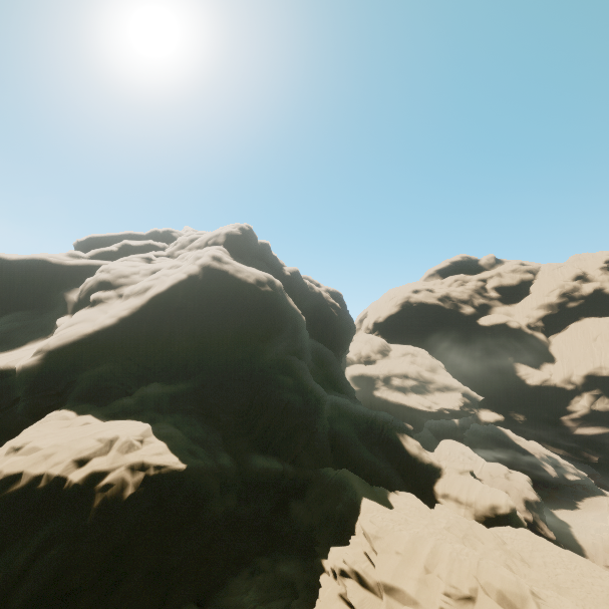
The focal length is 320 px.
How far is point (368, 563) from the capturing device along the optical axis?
13.7 metres

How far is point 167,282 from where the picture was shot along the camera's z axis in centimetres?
2866

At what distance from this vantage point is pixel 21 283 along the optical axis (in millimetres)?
32576

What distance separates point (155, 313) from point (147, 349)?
3.16 metres

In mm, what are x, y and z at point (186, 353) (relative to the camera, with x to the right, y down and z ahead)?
(-10089, 4197, 27178)

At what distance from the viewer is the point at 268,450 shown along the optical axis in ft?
79.3

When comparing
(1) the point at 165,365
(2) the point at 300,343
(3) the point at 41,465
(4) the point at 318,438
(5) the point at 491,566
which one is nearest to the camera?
(5) the point at 491,566

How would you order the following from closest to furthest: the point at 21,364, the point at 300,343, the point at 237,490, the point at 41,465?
the point at 41,465, the point at 237,490, the point at 21,364, the point at 300,343

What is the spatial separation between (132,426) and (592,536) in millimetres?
60844

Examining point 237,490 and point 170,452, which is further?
point 237,490

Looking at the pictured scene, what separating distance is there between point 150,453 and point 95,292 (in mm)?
20491

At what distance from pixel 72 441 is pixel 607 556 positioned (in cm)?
5988

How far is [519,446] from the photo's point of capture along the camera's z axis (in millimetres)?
66890

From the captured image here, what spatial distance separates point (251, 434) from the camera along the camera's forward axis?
25099 millimetres

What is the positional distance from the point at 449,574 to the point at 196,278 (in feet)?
88.3

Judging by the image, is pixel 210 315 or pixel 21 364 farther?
pixel 210 315

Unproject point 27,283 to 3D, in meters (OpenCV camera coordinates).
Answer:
(-28.49, -2.14, 32.46)

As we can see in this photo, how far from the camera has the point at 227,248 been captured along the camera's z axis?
41077 millimetres

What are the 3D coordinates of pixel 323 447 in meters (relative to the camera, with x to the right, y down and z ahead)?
(1.67, 12.76, 28.72)

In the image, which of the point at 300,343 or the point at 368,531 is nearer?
the point at 368,531

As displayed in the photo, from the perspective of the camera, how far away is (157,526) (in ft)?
48.3

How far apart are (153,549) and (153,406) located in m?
8.71

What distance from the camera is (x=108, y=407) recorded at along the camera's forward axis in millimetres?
19871
